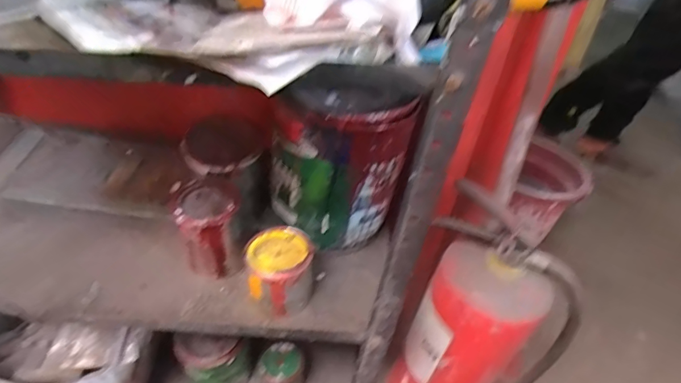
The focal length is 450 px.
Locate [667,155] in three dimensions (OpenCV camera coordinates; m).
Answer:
(1.067, -0.116, 1.472)

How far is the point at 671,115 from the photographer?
1.522m

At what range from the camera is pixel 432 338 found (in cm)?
57.8

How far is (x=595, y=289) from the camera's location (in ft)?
3.698

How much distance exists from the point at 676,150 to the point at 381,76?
1.596m

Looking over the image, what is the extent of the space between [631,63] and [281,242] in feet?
3.643

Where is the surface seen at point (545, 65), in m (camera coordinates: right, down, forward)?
(0.235, -0.145, 0.517)

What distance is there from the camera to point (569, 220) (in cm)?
125.8

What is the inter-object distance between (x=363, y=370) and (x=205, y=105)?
48.0 cm

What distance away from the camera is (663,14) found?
1.072 m

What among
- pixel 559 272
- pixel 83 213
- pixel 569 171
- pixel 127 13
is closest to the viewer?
pixel 127 13

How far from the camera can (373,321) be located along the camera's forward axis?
1.537ft

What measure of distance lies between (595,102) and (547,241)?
1.437ft

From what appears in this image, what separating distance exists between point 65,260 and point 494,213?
52.5cm

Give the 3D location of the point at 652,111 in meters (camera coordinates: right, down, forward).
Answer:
(1.079, -0.278, 1.559)

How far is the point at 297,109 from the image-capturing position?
1.554ft

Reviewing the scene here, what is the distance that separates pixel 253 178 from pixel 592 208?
1.128 meters

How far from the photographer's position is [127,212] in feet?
2.018

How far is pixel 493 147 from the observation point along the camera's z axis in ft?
2.239

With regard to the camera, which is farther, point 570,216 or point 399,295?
point 570,216

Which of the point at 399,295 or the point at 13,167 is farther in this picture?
the point at 13,167

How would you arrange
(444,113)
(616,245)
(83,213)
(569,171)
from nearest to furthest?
(444,113) < (83,213) < (569,171) < (616,245)
